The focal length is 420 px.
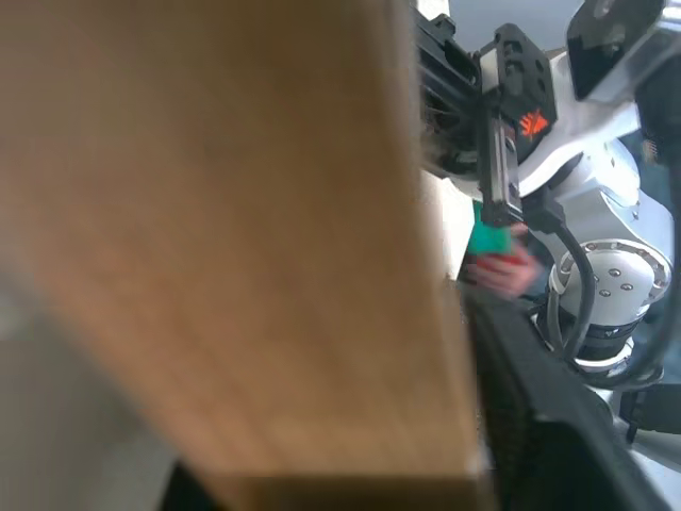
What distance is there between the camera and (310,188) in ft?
0.133

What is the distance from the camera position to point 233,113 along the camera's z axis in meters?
0.039

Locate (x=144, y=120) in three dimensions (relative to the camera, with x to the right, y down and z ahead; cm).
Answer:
(-1.9, -1.3, 4.0)

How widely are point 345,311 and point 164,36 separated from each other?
3.2cm

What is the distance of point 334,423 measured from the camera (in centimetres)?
5.3

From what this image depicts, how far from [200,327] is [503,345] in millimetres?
45

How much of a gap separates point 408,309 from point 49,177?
0.136ft

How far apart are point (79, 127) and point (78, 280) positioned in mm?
21

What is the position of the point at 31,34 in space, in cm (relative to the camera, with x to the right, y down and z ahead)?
(-2.8, -2.0, 3.7)

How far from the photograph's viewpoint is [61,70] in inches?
1.53

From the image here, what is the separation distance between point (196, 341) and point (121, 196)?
2.0 cm

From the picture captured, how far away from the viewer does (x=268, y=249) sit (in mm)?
44

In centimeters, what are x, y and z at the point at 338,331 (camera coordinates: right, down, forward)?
(0.0, 0.9, 4.8)

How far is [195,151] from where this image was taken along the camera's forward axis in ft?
0.134

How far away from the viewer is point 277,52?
37mm

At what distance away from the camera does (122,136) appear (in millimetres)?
41

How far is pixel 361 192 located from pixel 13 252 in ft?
0.156

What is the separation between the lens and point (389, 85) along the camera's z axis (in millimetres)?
38
